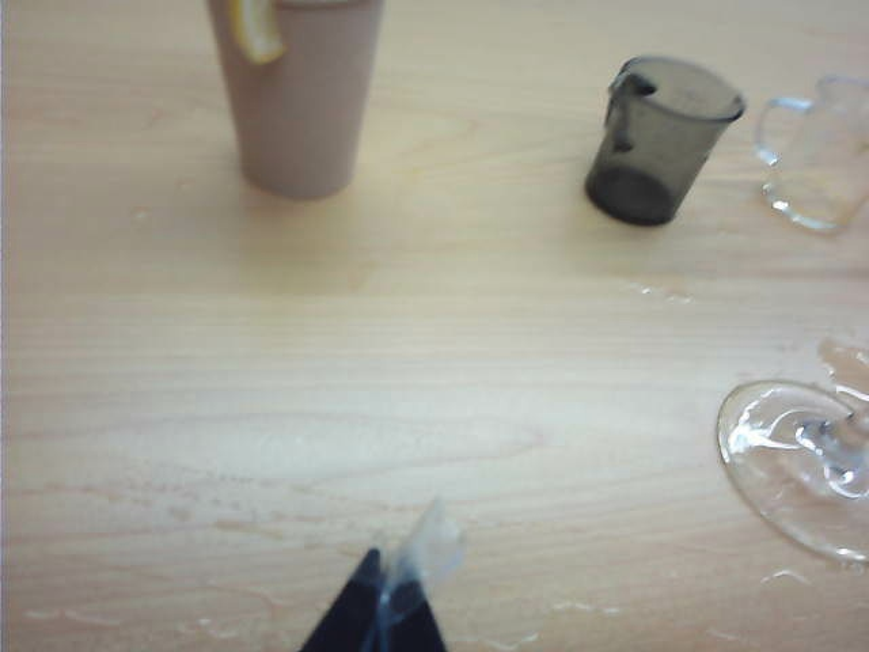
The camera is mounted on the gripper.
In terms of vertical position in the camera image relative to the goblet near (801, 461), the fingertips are further down.
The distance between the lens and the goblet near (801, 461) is 23.4cm.
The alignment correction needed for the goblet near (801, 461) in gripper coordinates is 14.2cm to the right and 7.8cm down.
